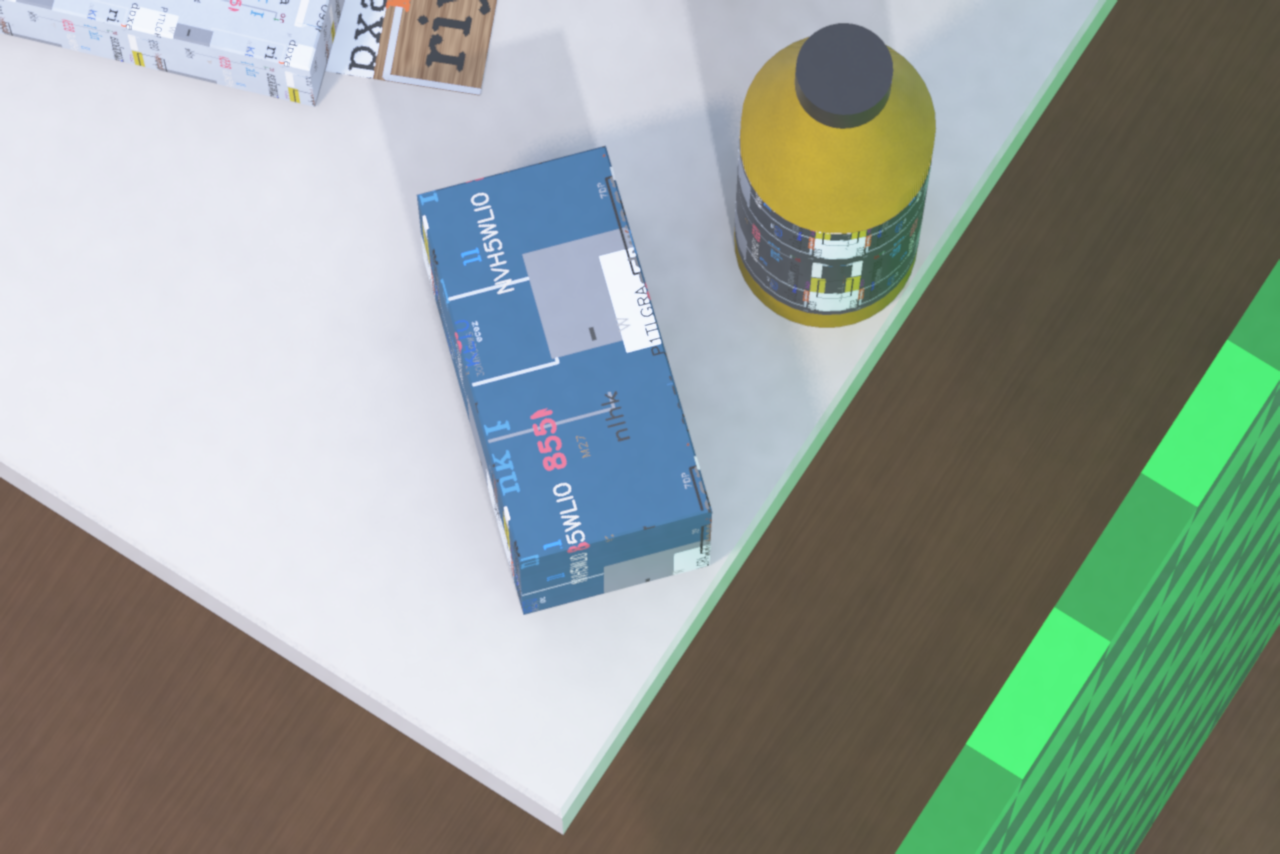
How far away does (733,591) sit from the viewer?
277.8 cm

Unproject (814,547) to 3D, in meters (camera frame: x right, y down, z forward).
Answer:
(0.086, 0.060, 2.785)

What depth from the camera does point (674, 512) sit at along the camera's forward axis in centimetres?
179.1

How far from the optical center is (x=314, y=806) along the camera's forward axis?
274.7cm

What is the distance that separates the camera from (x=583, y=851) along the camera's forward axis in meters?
2.74

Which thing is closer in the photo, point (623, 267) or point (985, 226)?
point (623, 267)

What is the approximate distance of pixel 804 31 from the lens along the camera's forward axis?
1.91 meters

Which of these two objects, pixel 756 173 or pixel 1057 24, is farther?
pixel 1057 24

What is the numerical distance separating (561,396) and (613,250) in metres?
0.05

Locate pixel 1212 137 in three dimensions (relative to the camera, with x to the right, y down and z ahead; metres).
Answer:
(0.290, -0.146, 2.846)

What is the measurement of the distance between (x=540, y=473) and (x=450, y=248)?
0.266 ft

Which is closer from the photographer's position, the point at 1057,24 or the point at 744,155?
the point at 744,155

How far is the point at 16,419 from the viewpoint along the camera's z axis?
6.138ft

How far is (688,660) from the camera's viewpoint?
276.8 cm

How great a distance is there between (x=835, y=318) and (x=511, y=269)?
122 mm

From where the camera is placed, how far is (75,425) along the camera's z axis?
1870 mm

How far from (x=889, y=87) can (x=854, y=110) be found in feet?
0.04

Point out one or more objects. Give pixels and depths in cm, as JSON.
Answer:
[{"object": "box", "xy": [565, 380], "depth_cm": 180.3}]
